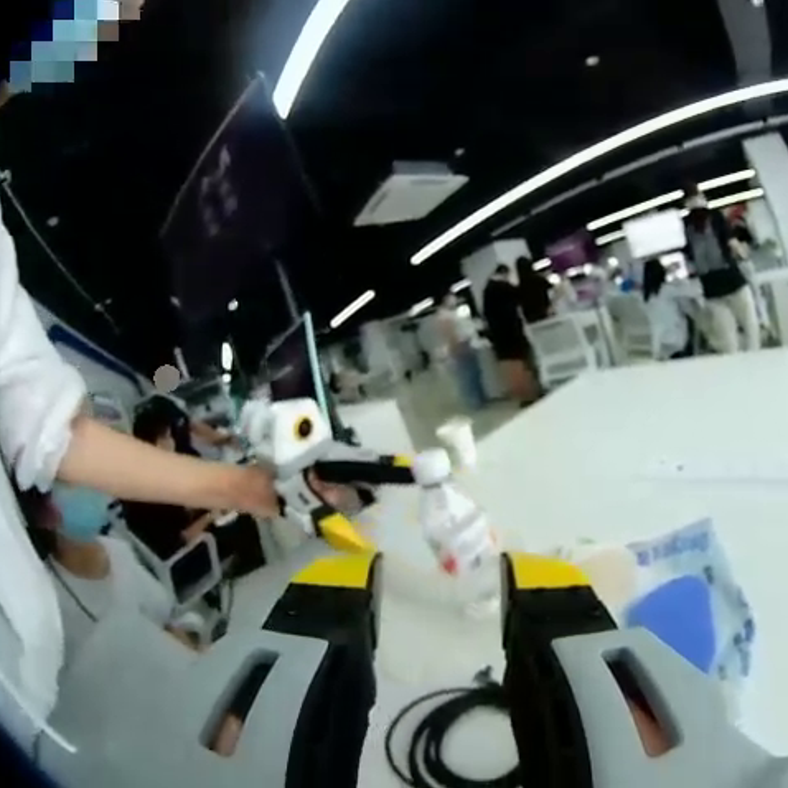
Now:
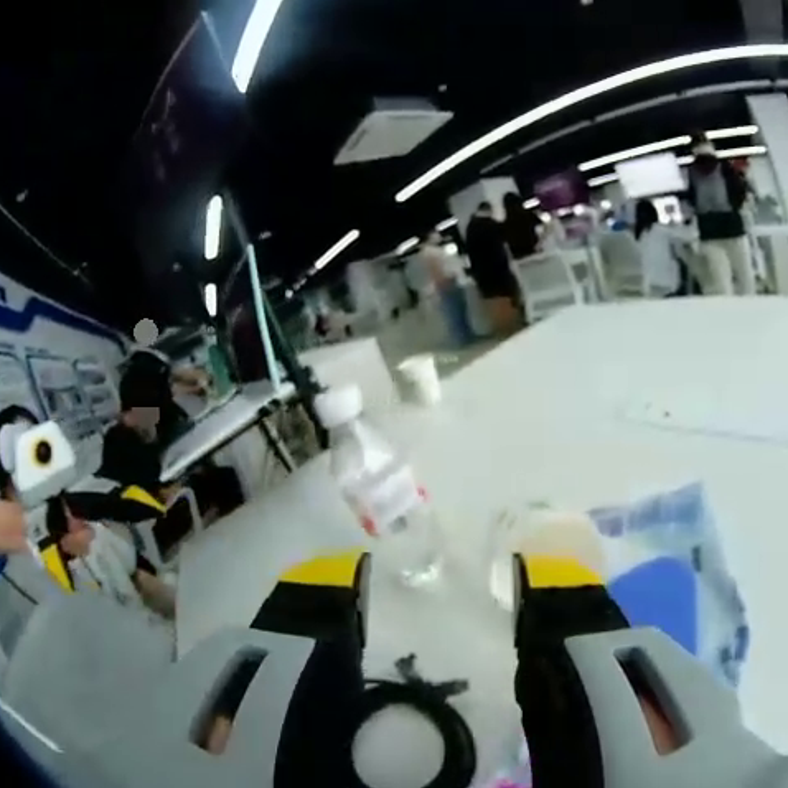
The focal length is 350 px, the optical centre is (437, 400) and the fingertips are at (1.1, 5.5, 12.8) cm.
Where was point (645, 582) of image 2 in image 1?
[670, 596]
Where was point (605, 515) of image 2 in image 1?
[637, 548]
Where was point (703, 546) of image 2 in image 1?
[713, 565]
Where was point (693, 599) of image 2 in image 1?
[708, 608]
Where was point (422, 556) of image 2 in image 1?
[487, 590]
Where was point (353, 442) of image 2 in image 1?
[439, 494]
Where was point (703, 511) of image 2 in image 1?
[712, 540]
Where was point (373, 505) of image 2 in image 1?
[457, 547]
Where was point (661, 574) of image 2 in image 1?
[680, 590]
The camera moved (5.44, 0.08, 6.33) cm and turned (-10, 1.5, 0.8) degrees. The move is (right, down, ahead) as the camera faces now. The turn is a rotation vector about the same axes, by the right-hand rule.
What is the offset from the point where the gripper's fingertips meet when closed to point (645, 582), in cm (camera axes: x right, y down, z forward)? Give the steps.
Match in image 1: (670, 596)
Lens distortion: too large to triangulate
Depth by eye ≈ 17.7 cm
Right of the camera ≈ 13.6 cm
Down from the camera ≈ 12.0 cm
From the fingertips = (right, down, depth) − fingertips = (13.6, 12.0, 17.7) − (1.1, 5.5, 12.8) = (12.5, 6.5, 4.9) cm
Would the fingertips close on that exact spot? no
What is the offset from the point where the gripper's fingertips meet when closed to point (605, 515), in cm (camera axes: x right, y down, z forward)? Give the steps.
Match in image 1: (637, 548)
Lens distortion: too large to triangulate
Depth by eye ≈ 24.6 cm
Right of the camera ≈ 13.4 cm
Down from the camera ≈ 9.2 cm
From the fingertips = (right, down, depth) − fingertips = (13.4, 9.2, 24.6) − (1.1, 5.5, 12.8) = (12.3, 3.7, 11.8) cm
Would the fingertips close on that exact spot? no
